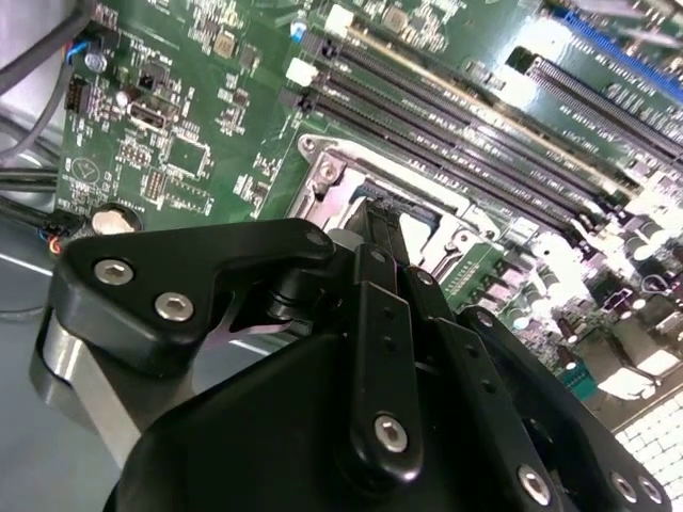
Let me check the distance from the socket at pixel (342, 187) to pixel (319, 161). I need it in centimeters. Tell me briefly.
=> The distance of the socket at pixel (342, 187) from pixel (319, 161) is about 1.4cm.
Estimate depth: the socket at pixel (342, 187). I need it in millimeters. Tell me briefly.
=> In this image, the depth of the socket at pixel (342, 187) is roughly 181mm.
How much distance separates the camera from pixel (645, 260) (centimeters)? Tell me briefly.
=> Pixel (645, 260) sits 20.5cm from the camera.
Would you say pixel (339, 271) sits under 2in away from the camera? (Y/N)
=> N
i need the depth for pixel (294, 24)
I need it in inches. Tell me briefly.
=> In this image, the depth of pixel (294, 24) is roughly 6.0in.
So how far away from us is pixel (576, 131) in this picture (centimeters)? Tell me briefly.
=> Relative to the camera, pixel (576, 131) sits at a depth of 17.2cm.
